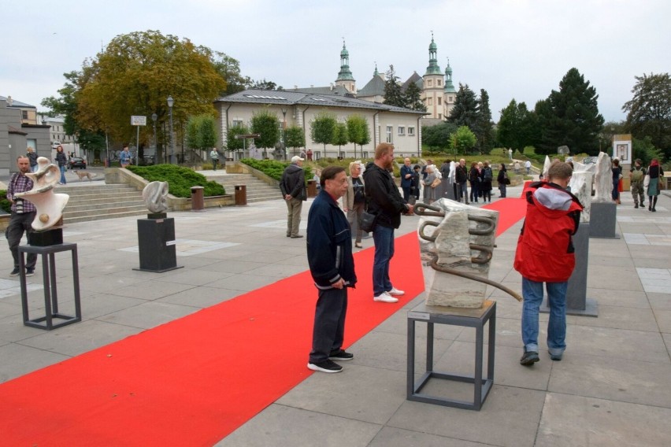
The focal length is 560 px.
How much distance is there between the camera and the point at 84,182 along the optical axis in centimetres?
2866

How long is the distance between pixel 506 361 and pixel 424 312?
138 centimetres

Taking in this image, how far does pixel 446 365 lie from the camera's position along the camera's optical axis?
4.85 m

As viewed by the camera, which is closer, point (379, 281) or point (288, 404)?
point (288, 404)

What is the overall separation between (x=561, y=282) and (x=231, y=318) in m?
3.57

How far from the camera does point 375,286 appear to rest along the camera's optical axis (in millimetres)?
7082

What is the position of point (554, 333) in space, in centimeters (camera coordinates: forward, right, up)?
(489, 190, -96)

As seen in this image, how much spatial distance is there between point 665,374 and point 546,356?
3.01ft

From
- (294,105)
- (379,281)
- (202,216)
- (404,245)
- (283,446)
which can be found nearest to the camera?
(283,446)

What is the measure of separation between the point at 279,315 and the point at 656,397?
3846 mm

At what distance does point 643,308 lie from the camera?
656cm

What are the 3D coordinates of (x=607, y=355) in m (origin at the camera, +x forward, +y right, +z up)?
(5.03, 2.43, -1.18)

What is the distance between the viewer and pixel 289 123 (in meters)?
57.9

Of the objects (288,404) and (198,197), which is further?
(198,197)

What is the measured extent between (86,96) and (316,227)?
49020 mm

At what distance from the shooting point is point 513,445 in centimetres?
344

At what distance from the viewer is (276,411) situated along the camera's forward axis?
13.2ft

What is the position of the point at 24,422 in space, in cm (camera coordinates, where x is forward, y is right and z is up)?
(391, -216, -138)

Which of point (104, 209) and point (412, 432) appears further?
point (104, 209)

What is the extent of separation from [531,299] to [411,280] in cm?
357

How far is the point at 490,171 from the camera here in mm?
23969

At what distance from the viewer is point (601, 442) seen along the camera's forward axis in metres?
3.45

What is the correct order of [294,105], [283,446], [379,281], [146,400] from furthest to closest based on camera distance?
[294,105], [379,281], [146,400], [283,446]
